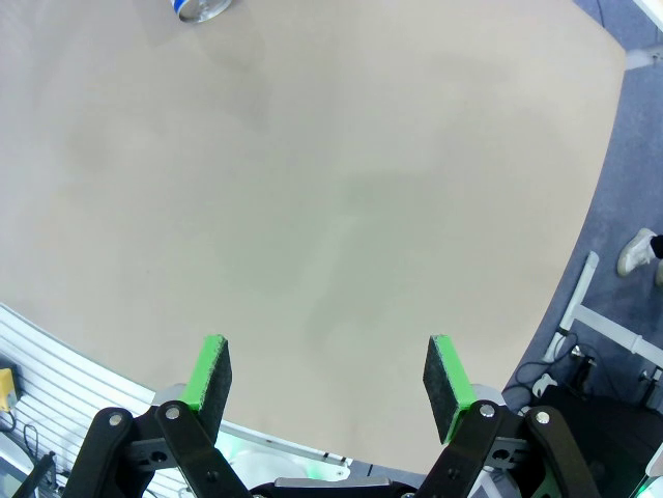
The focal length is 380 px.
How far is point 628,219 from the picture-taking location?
4.170 feet

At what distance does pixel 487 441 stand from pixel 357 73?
315 mm

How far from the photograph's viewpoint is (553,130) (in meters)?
0.334

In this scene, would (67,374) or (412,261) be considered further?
(67,374)

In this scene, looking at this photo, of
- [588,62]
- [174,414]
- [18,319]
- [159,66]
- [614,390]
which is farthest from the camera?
[614,390]

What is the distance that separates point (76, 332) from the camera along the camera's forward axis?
34.1 cm

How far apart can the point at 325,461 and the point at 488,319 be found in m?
0.286

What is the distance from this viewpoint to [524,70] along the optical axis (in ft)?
1.052

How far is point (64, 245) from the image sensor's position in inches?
12.72

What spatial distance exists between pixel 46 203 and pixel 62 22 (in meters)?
0.208

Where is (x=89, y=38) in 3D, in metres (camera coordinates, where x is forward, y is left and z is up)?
(0.288, 0.255, 0.227)

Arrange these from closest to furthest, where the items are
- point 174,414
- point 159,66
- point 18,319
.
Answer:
point 174,414 < point 159,66 < point 18,319

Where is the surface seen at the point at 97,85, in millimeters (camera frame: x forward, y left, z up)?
(298, 235, 171)

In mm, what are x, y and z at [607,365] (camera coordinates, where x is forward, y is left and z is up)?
(1400, -1314, -524)

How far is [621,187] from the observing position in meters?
1.241

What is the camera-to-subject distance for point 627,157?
1217 mm

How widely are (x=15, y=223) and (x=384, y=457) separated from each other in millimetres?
506

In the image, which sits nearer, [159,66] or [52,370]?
[159,66]

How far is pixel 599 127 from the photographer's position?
1.104ft

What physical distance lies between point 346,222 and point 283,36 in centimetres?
18.4

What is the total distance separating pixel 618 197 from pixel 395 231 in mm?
1484

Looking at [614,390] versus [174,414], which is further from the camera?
[614,390]

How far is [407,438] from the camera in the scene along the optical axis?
390mm
